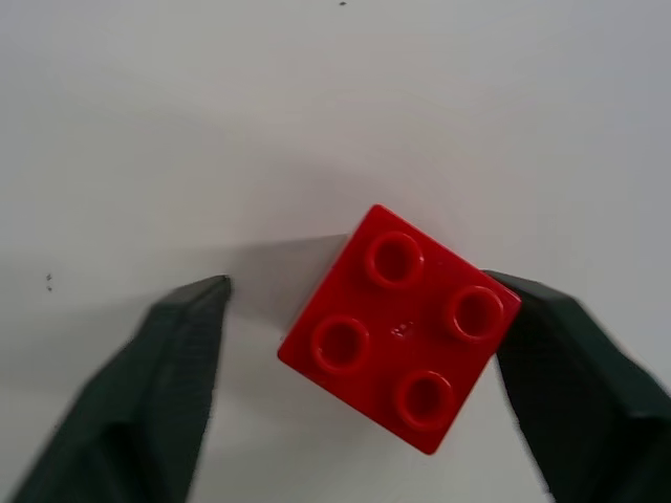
How far off is the red block at (402, 326) from whoever took this picture?
1. 4 centimeters
2. 8 centimeters
2
The red block at (402, 326) width?
1. 9 centimeters
2. 4 centimeters
3. 6 centimeters
2
